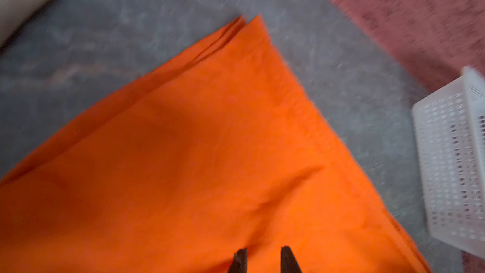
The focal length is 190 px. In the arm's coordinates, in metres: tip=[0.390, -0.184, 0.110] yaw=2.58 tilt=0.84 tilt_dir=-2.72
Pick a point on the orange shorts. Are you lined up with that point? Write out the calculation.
Orange shorts: at (200, 171)
Where the gripper would land if lowered straight down: (207, 229)
Gap right in the picture ≈ -0.009 m
Gap up in the picture ≈ 0.048 m
Picture right, in the arm's axes = (cos(yaw), sin(yaw)) = (cos(2.58), sin(2.58)) = (-0.846, 0.533)
Picture up, in the arm's axes = (-sin(yaw), cos(yaw)) = (-0.533, -0.846)
Move = gap right × picture right + gap up × picture up = -0.009 × (-0.846, 0.533) + 0.048 × (-0.533, -0.846) = (-0.018, -0.045) m
Goal = tip + move = (0.390, -0.184) + (-0.018, -0.045) = (0.372, -0.229) m
Distance to move = √((-0.018)² + (-0.045)²) = 0.048 m
Lined up (within 0.02 m)? 0.048 ≥ 0.02, so no
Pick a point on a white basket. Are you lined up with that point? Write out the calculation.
White basket: at (465, 171)
Where the gripper would land if lowered straight down: (207, 229)
Gap right in the picture ≈ 0.437 m
Gap up in the picture ≈ 0.062 m
Picture right, in the arm's axes = (cos(yaw), sin(yaw)) = (cos(2.58), sin(2.58)) = (-0.846, 0.533)
Picture up, in the arm's axes = (-sin(yaw), cos(yaw)) = (-0.533, -0.846)
Move = gap right × picture right + gap up × picture up = 0.437 × (-0.846, 0.533) + 0.062 × (-0.533, -0.846) = (-0.403, 0.180) m
Goal = tip + move = (0.390, -0.184) + (-0.403, 0.180) = (-0.013, -0.004) m
Distance to move = √((-0.403)² + 0.180²) = 0.441 m
Lined up (within 0.02 m)? 0.441 ≥ 0.02, so no
